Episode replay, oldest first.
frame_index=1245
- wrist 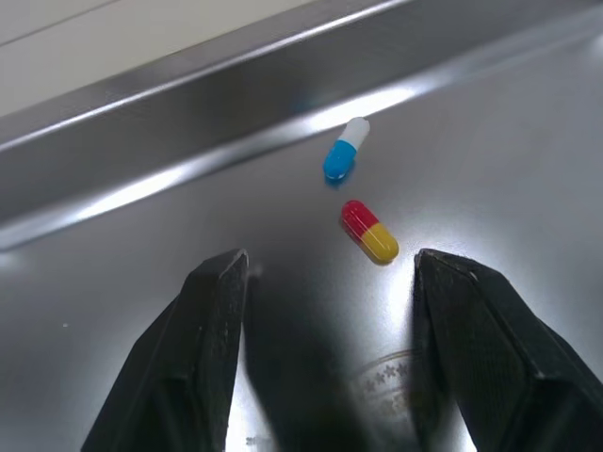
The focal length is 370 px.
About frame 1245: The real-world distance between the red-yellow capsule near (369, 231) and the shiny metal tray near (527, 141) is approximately 6 centimeters.
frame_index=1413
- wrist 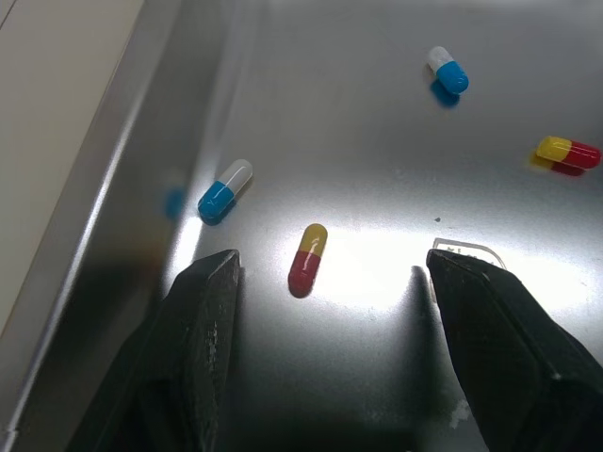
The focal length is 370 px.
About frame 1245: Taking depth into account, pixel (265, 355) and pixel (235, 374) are 1 centimeter apart.
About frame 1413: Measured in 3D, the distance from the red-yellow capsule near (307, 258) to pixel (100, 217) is 5 centimeters.
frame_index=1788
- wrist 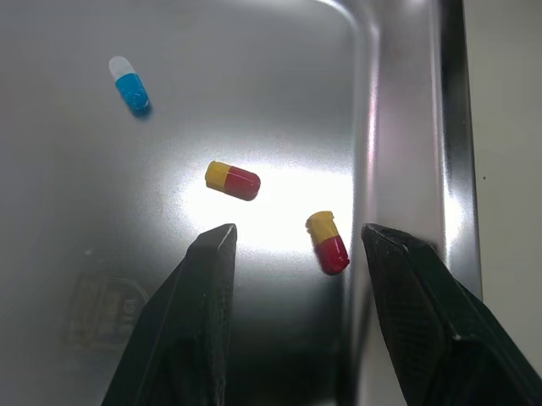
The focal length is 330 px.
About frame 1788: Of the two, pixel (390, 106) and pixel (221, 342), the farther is pixel (390, 106).
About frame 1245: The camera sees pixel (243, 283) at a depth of 11 centimeters.
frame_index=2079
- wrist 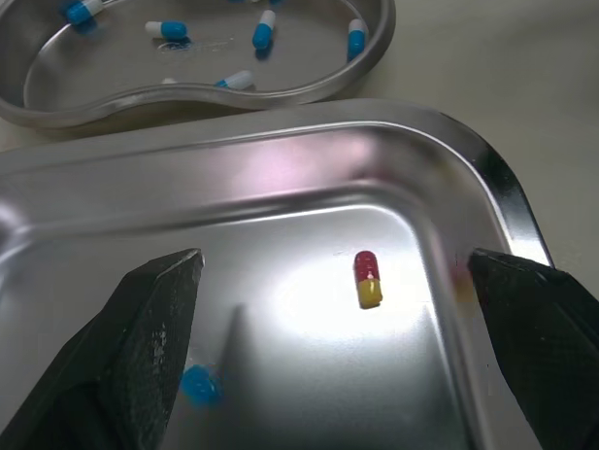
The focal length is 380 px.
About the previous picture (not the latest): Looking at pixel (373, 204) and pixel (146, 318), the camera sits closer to pixel (146, 318).
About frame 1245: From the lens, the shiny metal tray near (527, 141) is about 11 centimeters away.
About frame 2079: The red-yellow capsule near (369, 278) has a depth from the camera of 13 centimeters.
